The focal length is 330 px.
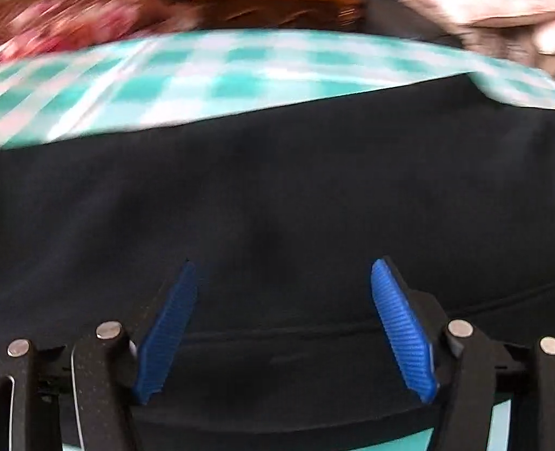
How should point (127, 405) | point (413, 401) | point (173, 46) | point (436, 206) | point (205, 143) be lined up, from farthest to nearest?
point (173, 46), point (205, 143), point (436, 206), point (413, 401), point (127, 405)

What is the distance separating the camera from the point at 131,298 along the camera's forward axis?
0.534 ft

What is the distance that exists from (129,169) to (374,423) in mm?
225

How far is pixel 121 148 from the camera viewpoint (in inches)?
9.48

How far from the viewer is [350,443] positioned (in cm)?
12.4

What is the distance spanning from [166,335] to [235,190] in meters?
0.142

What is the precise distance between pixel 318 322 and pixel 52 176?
0.737ft

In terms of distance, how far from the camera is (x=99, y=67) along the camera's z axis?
408 mm

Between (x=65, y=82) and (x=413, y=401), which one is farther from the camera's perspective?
(x=65, y=82)

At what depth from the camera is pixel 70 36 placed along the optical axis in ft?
2.036

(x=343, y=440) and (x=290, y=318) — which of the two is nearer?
(x=343, y=440)

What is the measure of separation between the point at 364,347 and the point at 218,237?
0.101 meters

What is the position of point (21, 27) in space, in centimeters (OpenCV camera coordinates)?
(-89.3, -63.0, 73.2)

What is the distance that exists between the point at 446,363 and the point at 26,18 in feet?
4.567

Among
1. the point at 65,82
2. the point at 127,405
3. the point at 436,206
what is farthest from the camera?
the point at 65,82

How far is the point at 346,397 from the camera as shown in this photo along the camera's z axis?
0.134 meters

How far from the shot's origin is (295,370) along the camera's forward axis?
5.59 inches

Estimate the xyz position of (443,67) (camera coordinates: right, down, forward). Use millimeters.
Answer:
(259, -238, 428)

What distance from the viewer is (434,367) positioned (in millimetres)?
68

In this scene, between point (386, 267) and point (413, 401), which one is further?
point (413, 401)

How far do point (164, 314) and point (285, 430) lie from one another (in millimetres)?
83

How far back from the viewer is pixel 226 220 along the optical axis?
0.661ft

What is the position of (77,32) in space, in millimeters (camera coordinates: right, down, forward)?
(-527, -475, 639)
